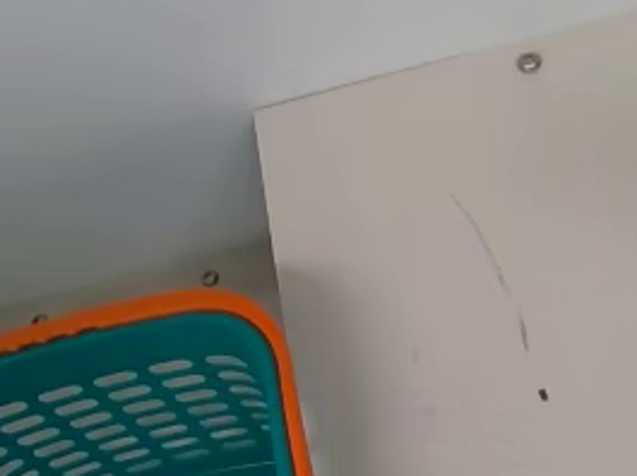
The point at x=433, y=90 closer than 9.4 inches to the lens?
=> no
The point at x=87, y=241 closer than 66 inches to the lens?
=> yes
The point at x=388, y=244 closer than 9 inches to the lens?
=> no
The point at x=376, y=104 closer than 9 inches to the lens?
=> no
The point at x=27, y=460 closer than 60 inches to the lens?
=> yes
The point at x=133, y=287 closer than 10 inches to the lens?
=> no
